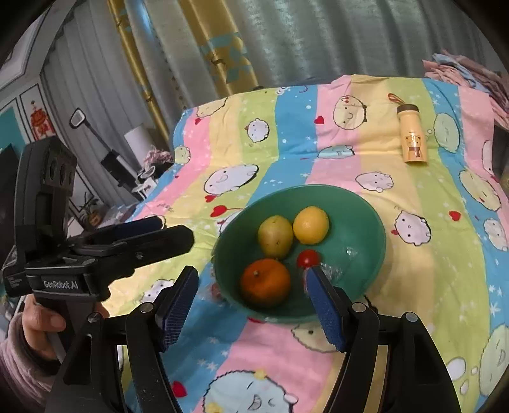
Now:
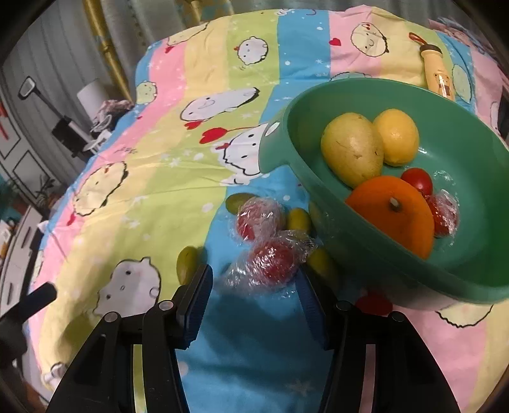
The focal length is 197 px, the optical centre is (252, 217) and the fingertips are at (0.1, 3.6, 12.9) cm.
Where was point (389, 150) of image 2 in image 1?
[298, 237]
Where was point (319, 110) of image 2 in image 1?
[257, 216]
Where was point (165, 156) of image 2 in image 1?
[189, 221]
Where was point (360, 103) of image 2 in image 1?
[289, 204]
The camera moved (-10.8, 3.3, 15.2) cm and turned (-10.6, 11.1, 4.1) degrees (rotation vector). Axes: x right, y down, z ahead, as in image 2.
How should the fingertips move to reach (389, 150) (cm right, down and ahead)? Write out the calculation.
Same point in image 1: (298, 237)
Lens distortion: too large to triangulate
Depth by eye ≈ 13.6 cm
Right of the camera ≈ 12.1 cm
Down from the camera ≈ -5.9 cm
Offset = (right, down, depth) - fingertips = (12.1, -5.9, 13.6) - (0.1, 3.6, 12.9) = (12.0, -9.5, 0.7) cm
Is that point where the fingertips would close? no
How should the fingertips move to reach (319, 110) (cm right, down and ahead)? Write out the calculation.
Same point in image 1: (257, 216)
Lens distortion: too large to triangulate
Depth by eye ≈ 13.8 cm
Right of the camera ≈ 5.5 cm
Down from the camera ≈ -8.9 cm
Offset = (right, down, depth) - fingertips = (5.5, -8.9, 13.8) - (0.1, 3.6, 12.9) = (5.4, -12.5, 0.9) cm
Is that point where the fingertips would close? no
